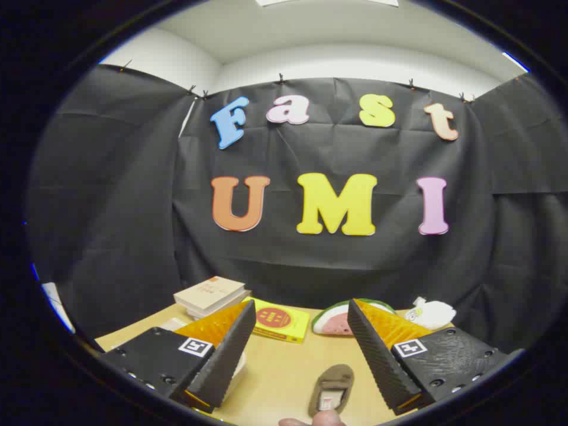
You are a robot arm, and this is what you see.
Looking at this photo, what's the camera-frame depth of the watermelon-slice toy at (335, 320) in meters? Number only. 0.499
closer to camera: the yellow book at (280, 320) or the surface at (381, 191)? yellow book at (280, 320)
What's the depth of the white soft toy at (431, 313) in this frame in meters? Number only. 0.400
